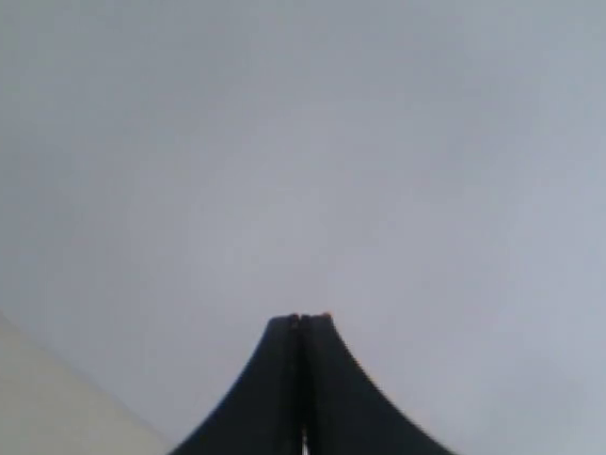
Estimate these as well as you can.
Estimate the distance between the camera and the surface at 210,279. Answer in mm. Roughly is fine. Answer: 599 millimeters
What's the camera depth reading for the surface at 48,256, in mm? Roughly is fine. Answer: 623 millimeters
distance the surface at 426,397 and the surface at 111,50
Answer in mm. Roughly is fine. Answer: 504 millimeters
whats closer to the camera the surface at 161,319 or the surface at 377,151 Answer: the surface at 377,151
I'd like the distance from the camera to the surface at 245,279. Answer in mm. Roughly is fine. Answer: 592 millimeters
